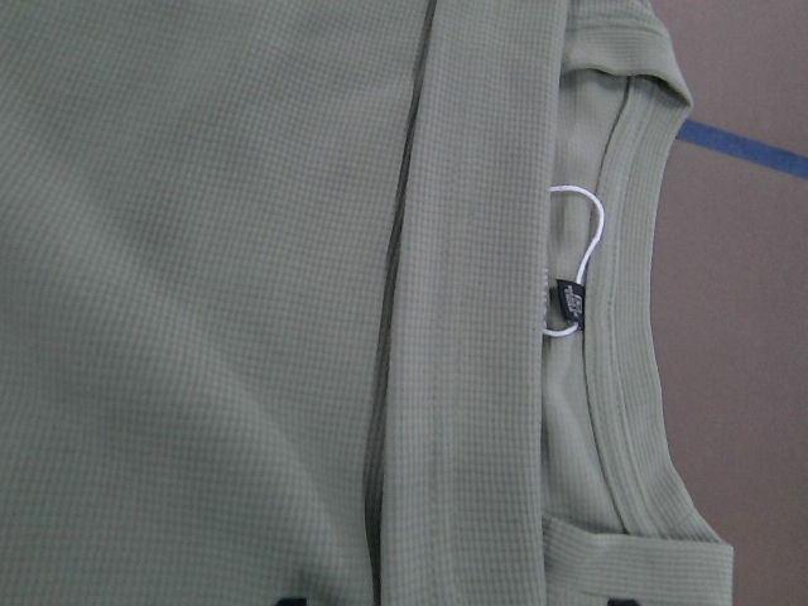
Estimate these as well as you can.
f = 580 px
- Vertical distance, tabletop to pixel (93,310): 0 mm.
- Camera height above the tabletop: 167 mm.
